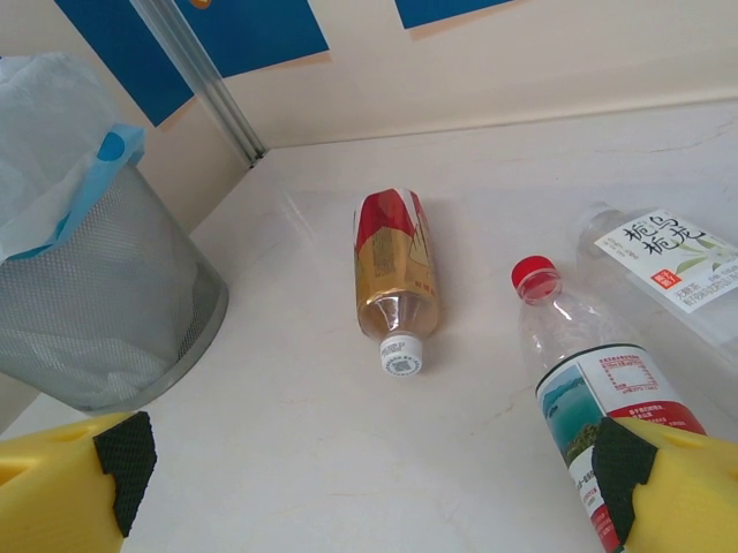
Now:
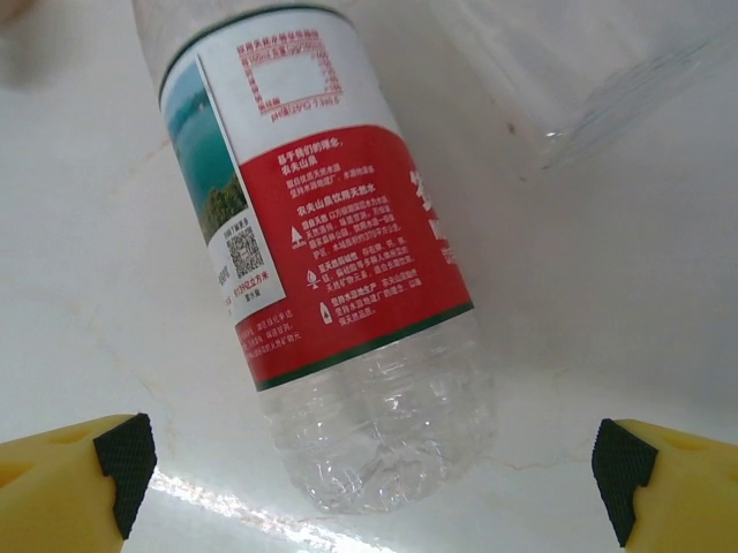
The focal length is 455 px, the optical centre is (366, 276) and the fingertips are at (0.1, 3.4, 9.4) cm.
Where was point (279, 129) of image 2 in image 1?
[628, 397]
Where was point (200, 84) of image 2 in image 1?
[578, 374]
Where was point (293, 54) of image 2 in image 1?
[628, 365]
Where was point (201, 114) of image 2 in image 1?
[578, 388]
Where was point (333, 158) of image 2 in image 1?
[661, 414]
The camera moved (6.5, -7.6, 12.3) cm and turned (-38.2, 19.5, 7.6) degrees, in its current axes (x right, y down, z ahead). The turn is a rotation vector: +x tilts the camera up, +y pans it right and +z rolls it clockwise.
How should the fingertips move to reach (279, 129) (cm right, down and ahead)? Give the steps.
Same point in image 1: (628, 397)
Lens distortion: small
Corrected for the turn = (628, 397) rotated by (38.2, -19.5, -7.6) degrees = (449, 57)
Parallax in x = 449 − 279 = 170 px
Pixels from centre = 449 − 366 = 83 px
Depth = (focal length × move right − pixels from centre × move ahead) / parallax = (455 × 6.5 − 83 × 12.3) / 170 = (2957.5 − 1020.9) / 170 = 1936.6 / 170 = 11.4 cm
Right of the camera = (x − centre x) × depth / focal length = (279 − 366) × 11.4 / 455 = -2.2 cm
Down from the camera = (y − centre y) × depth / focal length = (129 − 276) × 11.4 / 455 = -3.7 cm
Offset = (right, down, depth) − fingertips = (-2.2, -3.7, 11.4) − (0.1, 3.4, 9.4) = (-2.3, -7.1, 2.0) cm
Is that point where the fingertips would close? no
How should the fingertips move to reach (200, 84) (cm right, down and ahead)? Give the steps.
Same point in image 1: (578, 374)
Lens distortion: small
Corrected for the turn = (578, 374) rotated by (38.2, -19.5, -7.6) degrees = (407, 37)
Parallax in x = 407 − 200 = 207 px
Pixels from centre = 407 − 366 = 41 px
Depth = (focal length × move right − pixels from centre × move ahead) / parallax = (455 × 6.5 − 41 × 12.3) / 207 = (2957.5 − 504.3) / 207 = 2453.2 / 207 = 11.9 cm
Right of the camera = (x − centre x) × depth / focal length = (200 − 366) × 11.9 / 455 = -4.3 cm
Down from the camera = (y − centre y) × depth / focal length = (84 − 276) × 11.9 / 455 = -5.0 cm
Offset = (right, down, depth) − fingertips = (-4.3, -5.0, 11.9) − (0.1, 3.4, 9.4) = (-4.4, -8.4, 2.5) cm
Is that point where the fingertips would close? no
